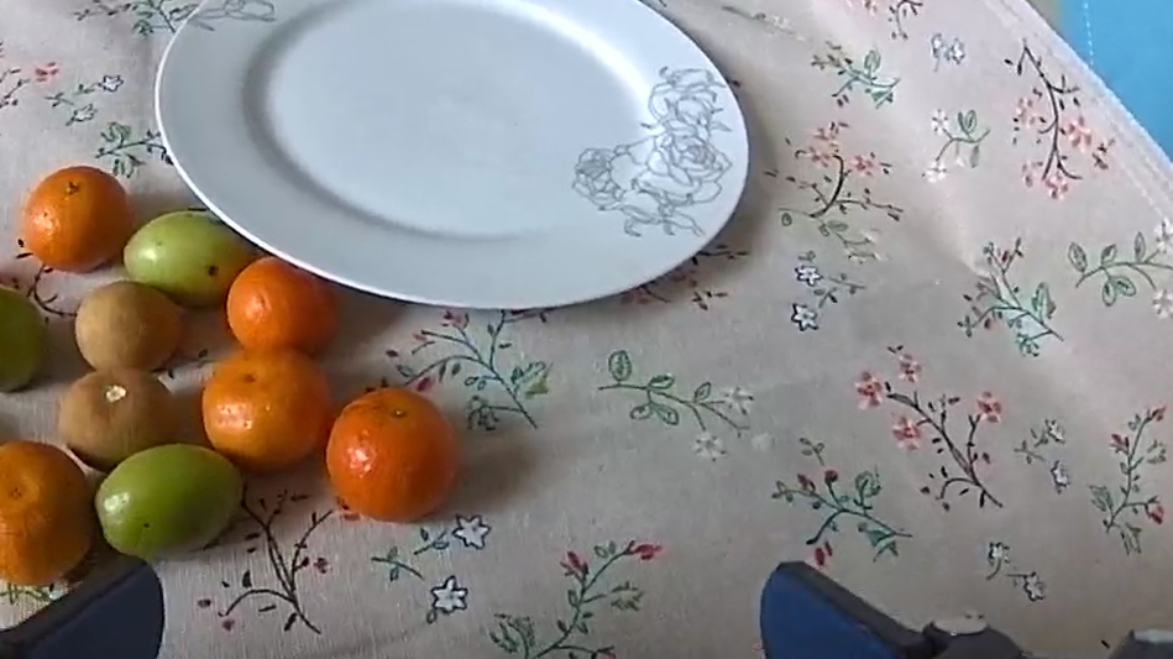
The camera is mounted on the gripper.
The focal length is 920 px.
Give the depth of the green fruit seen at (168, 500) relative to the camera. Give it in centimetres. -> 20.4
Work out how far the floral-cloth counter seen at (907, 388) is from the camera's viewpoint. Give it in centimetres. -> 26.9
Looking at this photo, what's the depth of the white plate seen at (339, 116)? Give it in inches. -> 12.0
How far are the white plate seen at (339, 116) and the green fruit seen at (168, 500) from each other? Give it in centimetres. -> 15.5
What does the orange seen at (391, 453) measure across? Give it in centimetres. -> 3.2
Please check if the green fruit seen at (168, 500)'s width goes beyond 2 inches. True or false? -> False.
